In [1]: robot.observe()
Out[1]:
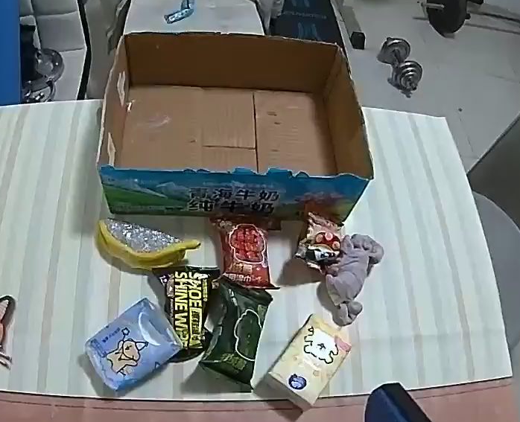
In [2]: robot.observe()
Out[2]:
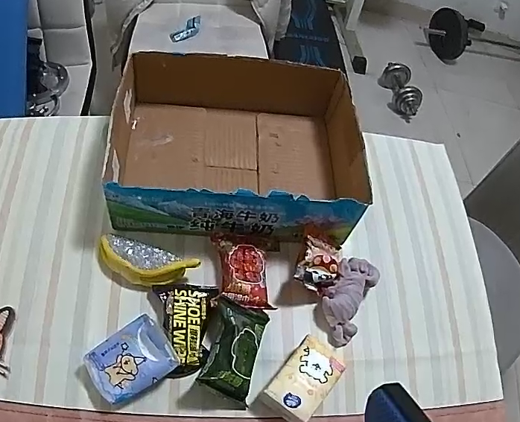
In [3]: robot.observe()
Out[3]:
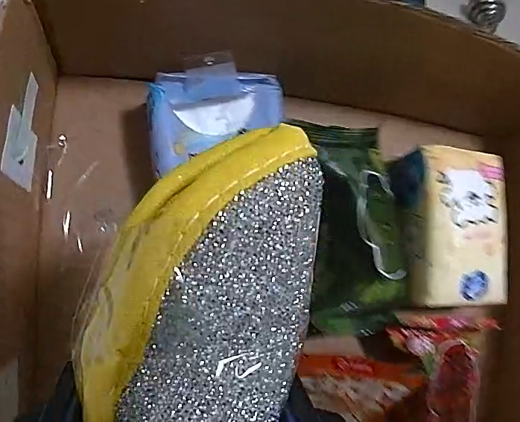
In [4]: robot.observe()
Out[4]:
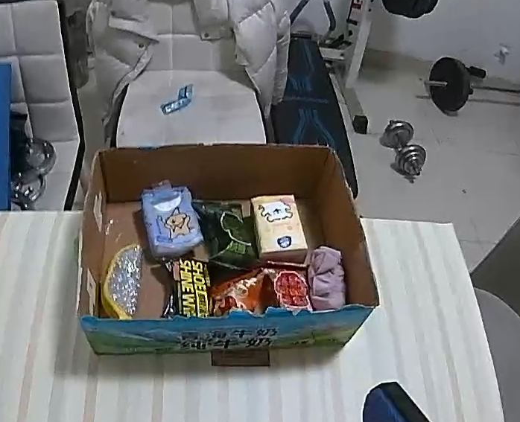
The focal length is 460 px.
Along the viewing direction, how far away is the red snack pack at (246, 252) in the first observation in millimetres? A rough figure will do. 564
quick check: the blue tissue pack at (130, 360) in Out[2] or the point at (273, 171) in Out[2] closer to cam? blue tissue pack at (130, 360) in Out[2]
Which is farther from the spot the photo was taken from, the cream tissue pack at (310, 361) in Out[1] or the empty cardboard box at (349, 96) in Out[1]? empty cardboard box
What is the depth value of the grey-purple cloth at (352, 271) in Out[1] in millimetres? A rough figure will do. 566
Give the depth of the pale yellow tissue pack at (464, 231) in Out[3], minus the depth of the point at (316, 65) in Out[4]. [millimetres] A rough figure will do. -1698
